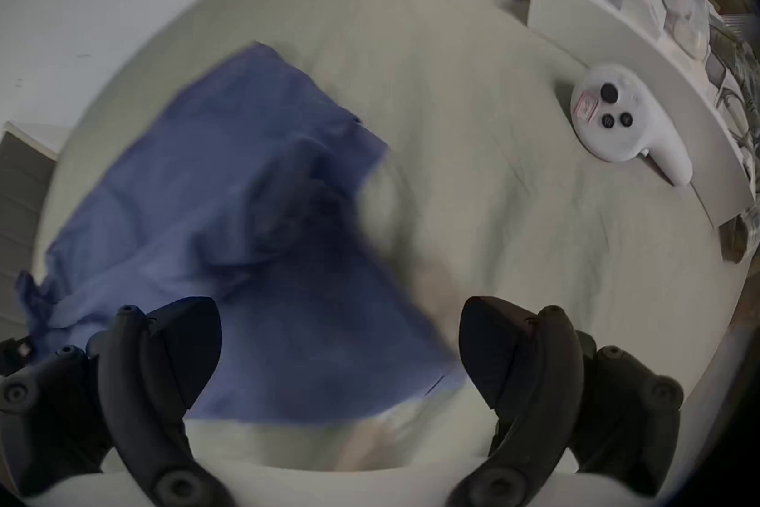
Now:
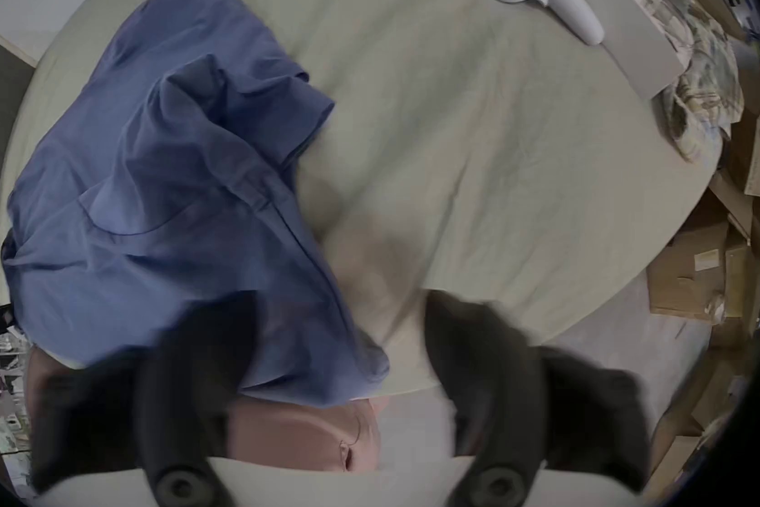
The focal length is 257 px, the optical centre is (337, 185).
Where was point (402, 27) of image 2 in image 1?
[516, 260]
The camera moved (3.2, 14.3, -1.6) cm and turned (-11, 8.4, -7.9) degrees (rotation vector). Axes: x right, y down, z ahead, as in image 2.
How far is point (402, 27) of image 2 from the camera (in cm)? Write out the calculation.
Same point in image 1: (516, 260)
Lens distortion: too large to triangulate
Depth ~ 15.7 cm
